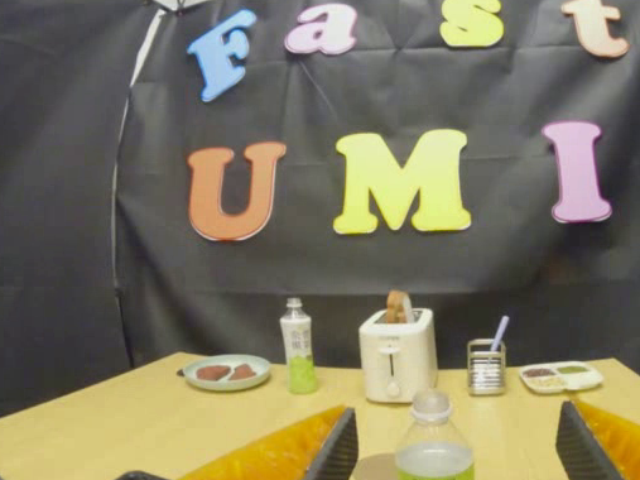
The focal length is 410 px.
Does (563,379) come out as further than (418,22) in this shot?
No

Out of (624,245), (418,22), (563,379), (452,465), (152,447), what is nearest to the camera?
(452,465)

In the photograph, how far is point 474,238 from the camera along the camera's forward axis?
92.6 centimetres

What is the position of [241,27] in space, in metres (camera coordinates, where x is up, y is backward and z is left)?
(0.825, -1.226, 0.345)

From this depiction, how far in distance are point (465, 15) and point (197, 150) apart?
36.17 inches

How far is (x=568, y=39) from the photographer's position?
88.0cm

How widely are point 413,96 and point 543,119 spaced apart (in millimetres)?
356

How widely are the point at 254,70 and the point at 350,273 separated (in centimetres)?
77.9

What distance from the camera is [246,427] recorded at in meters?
0.58

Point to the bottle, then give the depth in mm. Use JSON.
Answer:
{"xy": [437, 479], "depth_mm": 221}

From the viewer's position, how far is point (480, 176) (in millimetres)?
940

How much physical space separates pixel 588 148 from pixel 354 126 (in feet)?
2.05

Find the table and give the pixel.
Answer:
[120,431]

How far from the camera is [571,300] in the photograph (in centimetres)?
83.7

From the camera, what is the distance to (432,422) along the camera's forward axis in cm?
24.1

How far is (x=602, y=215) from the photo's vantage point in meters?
0.82

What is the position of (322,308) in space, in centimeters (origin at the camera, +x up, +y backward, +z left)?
(-19.6, -101.9, -0.1)

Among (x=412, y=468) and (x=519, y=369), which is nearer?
(x=412, y=468)

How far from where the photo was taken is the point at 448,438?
23.7 centimetres
